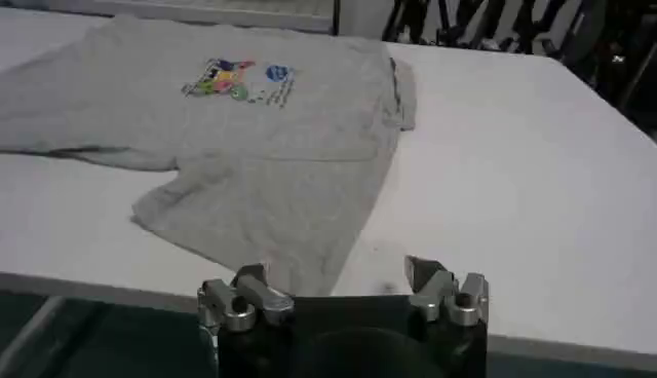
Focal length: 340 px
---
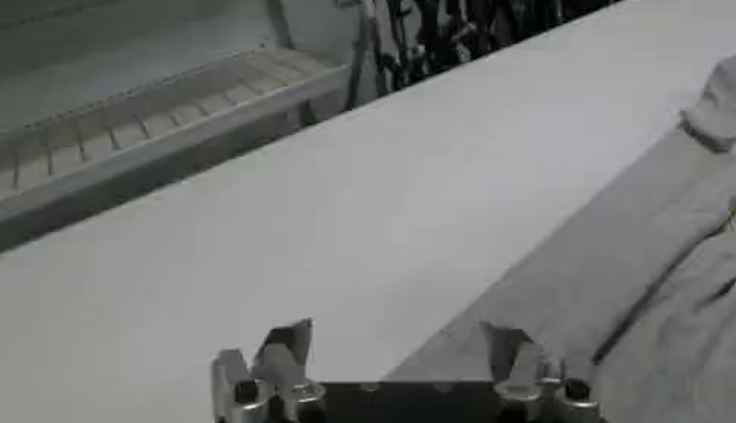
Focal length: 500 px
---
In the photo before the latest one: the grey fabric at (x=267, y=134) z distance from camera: 39.3 cm
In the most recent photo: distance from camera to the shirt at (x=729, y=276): 32.3 cm
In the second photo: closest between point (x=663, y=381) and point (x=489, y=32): point (x=663, y=381)
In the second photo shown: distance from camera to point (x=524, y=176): 46.5 cm
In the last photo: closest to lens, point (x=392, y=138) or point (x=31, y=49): point (x=392, y=138)
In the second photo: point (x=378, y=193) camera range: 48.7 cm
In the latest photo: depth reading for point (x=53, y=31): 107.6 cm
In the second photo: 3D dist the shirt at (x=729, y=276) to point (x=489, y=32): 130.7 cm
